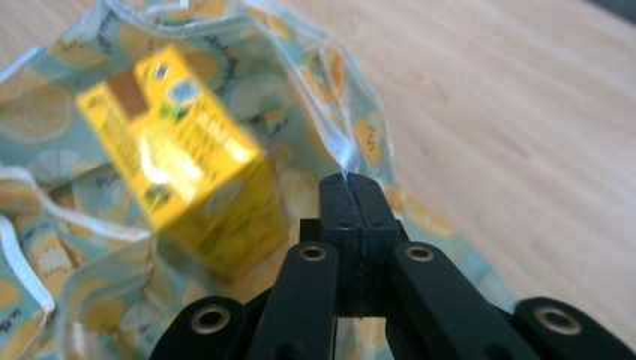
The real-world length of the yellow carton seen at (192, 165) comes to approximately 0.109 metres.
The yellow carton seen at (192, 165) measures 0.038 metres across.
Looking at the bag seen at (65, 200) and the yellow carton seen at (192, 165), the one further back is the bag.
